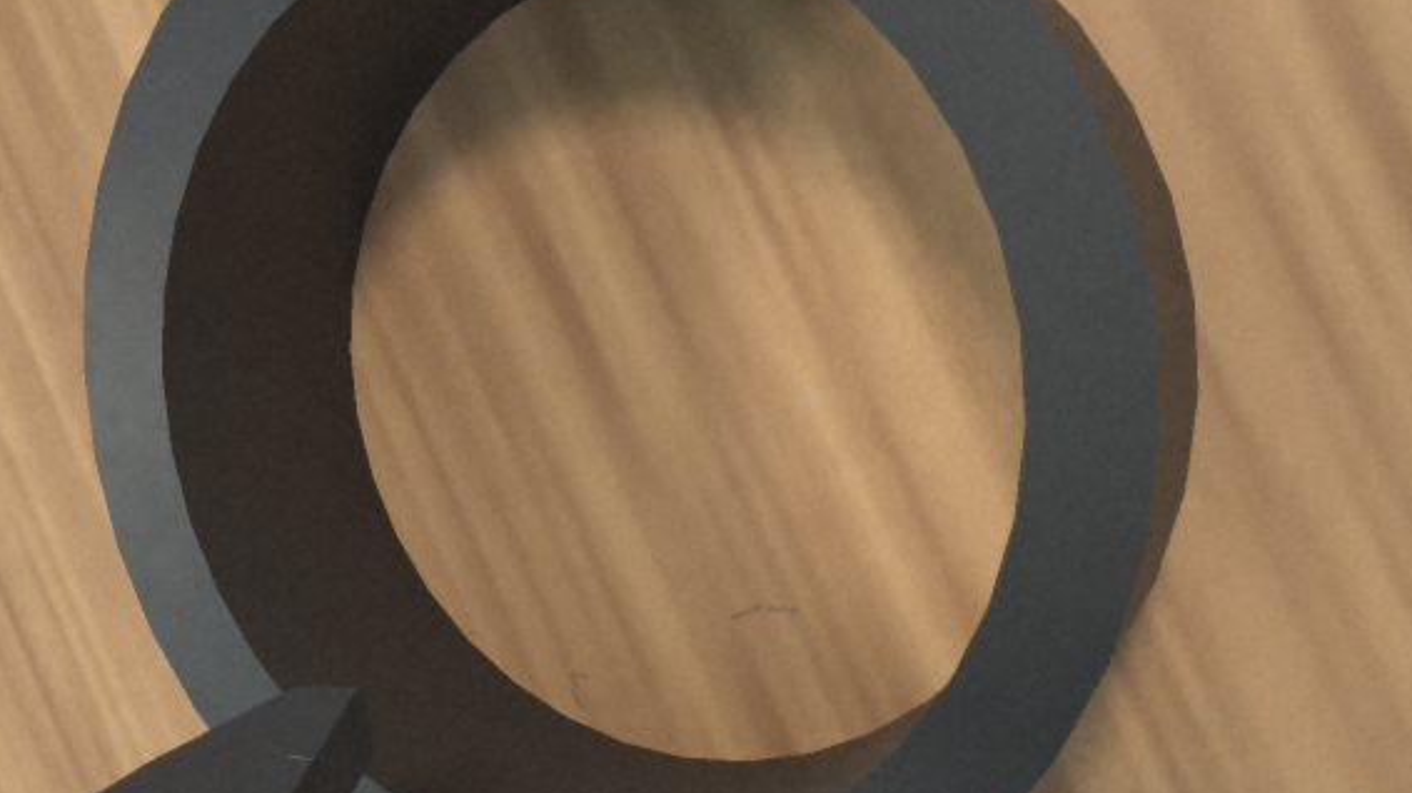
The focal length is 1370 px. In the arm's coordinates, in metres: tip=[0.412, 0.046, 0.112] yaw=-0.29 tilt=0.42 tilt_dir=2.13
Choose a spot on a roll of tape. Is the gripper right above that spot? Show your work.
Roll of tape: at (270, 397)
Where the gripper would land: (1082, 635)
Gap right in the picture ≈ -0.076 m
Gap up in the picture ≈ 0.019 m
Picture right, in the arm's axes = (cos(yaw), sin(yaw)) = (cos(-0.29), sin(-0.29)) = (0.958, -0.286)
Picture up, in the arm's axes = (-sin(yaw), cos(yaw)) = (0.286, 0.958)
Move = gap right × picture right + gap up × picture up = -0.076 × (0.958, -0.286) + 0.019 × (0.286, 0.958) = (-0.067, 0.040) m
Goal = tip + move = (0.412, 0.046) + (-0.067, 0.040) = (0.345, 0.086) m
Distance to move = √((-0.067)² + 0.040²) = 0.078 m
Lined up (within 0.02 m)? 0.078 ≥ 0.02, so no
